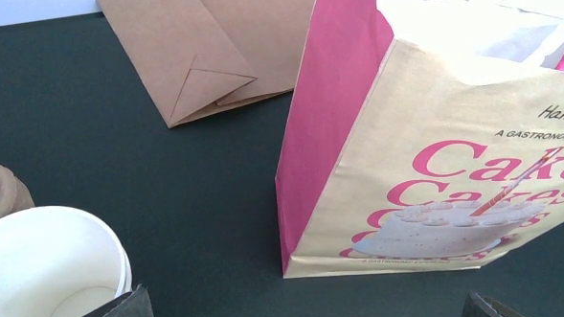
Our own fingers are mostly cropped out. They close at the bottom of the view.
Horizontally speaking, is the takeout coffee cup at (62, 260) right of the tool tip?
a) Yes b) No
b)
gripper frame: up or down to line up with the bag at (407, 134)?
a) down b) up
b)
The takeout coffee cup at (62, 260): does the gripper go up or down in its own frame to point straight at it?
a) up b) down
b)
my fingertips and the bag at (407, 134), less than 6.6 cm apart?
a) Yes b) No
b)
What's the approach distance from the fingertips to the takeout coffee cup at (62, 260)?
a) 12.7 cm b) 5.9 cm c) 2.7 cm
a)
